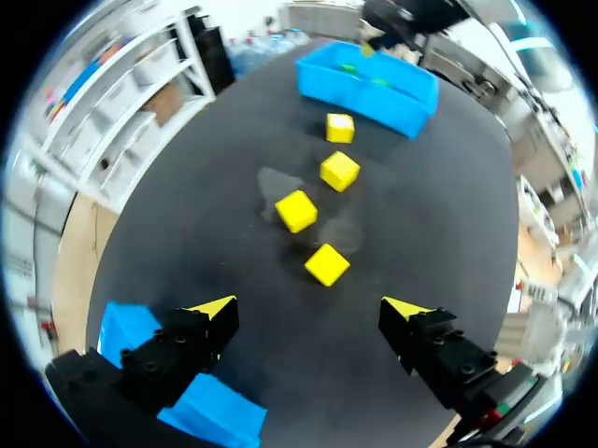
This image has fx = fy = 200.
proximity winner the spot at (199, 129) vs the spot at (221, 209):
The spot at (221, 209)
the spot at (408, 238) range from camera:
0.222 m
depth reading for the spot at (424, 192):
0.241 m
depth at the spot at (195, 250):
0.221 m
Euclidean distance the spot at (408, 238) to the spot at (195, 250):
0.269 m
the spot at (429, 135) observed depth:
0.277 m
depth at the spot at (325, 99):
0.289 m
